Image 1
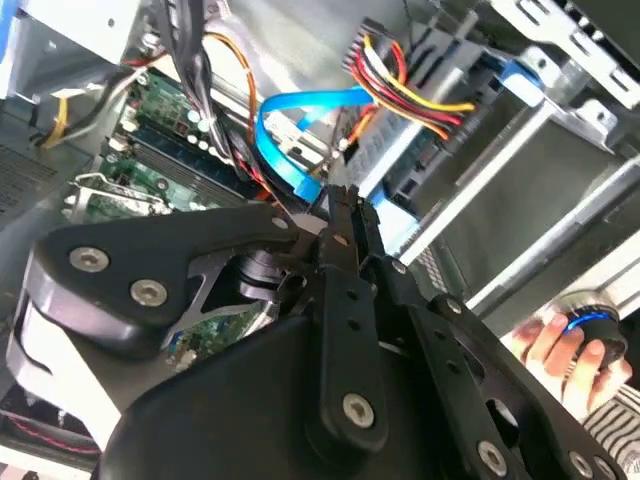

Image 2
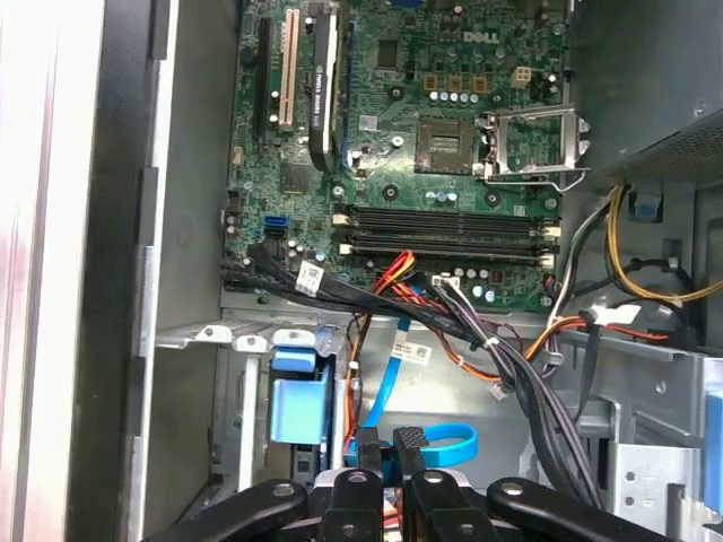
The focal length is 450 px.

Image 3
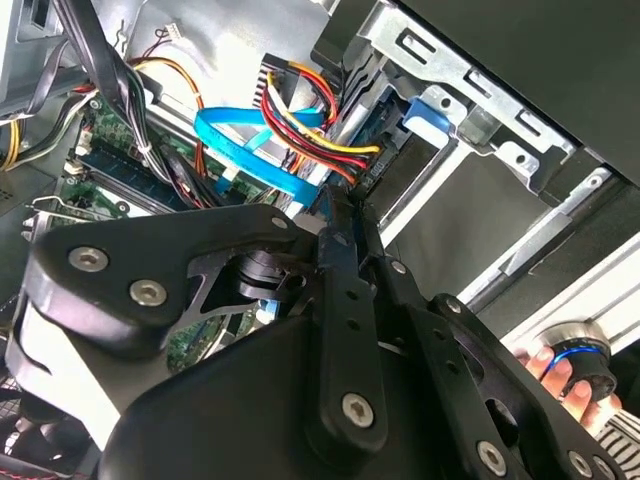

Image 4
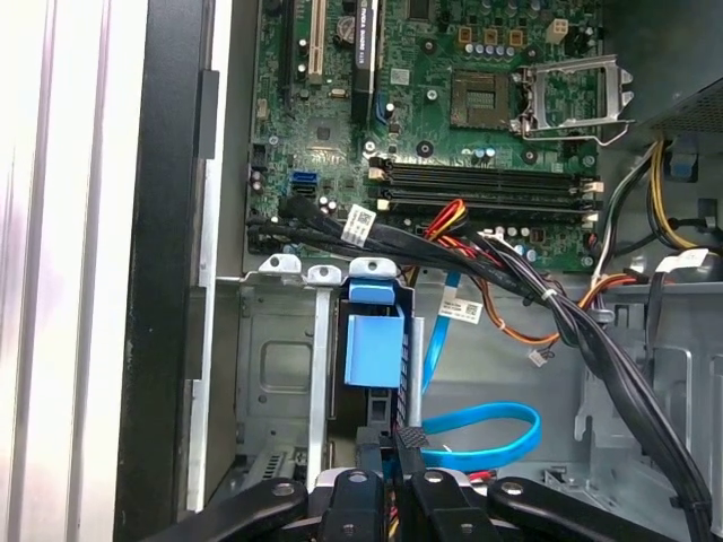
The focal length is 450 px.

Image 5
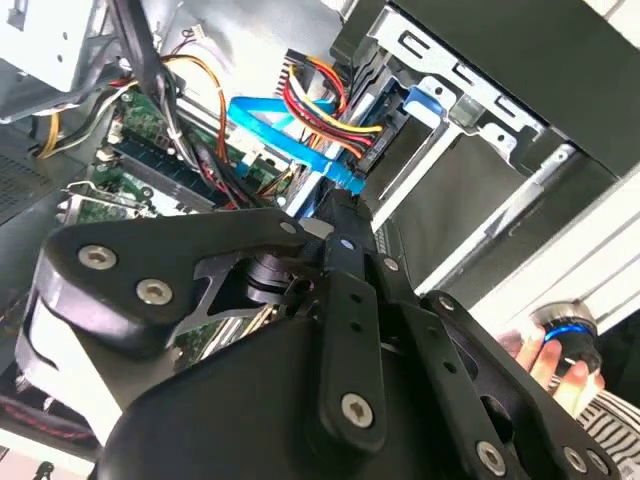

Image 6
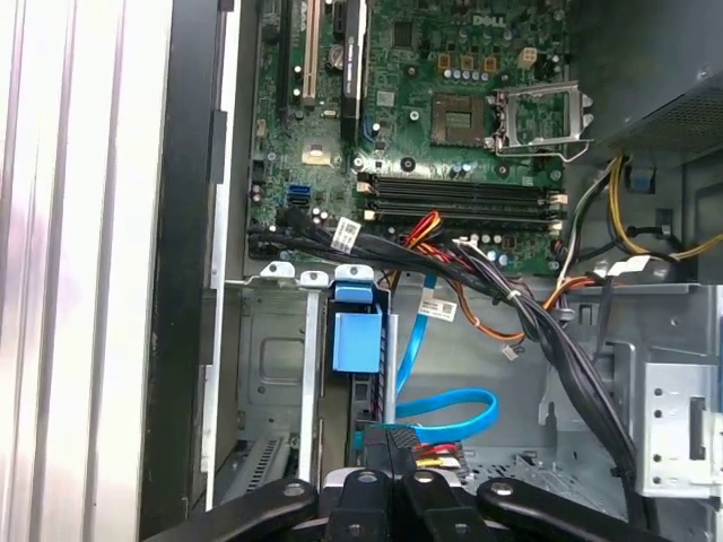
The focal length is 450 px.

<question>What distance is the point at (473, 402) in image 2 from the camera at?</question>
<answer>Estimated at 34.3 cm.</answer>
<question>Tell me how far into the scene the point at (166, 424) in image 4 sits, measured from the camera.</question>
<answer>Roughly 14.6 cm.</answer>
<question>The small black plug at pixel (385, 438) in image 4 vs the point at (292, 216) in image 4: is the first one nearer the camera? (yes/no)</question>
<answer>yes</answer>
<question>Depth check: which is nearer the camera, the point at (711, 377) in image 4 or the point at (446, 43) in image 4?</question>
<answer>The closer one is the point at (711, 377) in image 4.</answer>
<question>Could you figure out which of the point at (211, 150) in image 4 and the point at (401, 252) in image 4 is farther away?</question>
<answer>The point at (401, 252) in image 4 is the more distant one.</answer>
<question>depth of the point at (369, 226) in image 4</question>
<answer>Maybe 23.4 cm.</answer>
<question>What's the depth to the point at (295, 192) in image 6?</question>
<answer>33.9 cm.</answer>
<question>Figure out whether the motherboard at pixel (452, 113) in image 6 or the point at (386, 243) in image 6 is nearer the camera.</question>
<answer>Looks like the point at (386, 243) in image 6.</answer>
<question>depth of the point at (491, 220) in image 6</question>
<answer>Roughly 32.8 cm.</answer>
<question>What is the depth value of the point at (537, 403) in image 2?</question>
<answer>I'd say 24.0 cm.</answer>
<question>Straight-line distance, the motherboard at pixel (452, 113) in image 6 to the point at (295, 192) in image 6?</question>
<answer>Roughly 13.9 cm.</answer>
